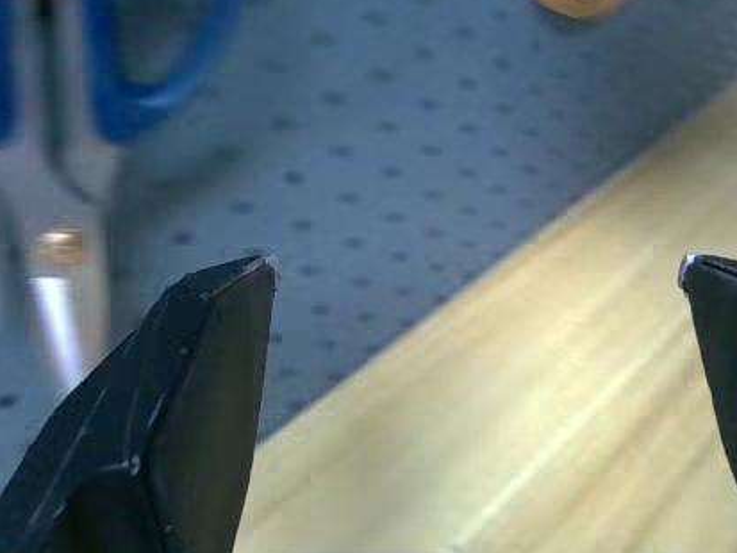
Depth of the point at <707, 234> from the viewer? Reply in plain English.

The camera is 0.388 meters from the point at <707, 234>.

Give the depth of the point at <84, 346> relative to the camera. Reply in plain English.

I'd estimate 0.223 meters.

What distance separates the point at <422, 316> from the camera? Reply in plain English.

The depth is 0.381 meters.

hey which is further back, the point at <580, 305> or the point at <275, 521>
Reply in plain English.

I'd go with the point at <580, 305>.

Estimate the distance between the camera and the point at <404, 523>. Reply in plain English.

Depth: 0.293 meters.

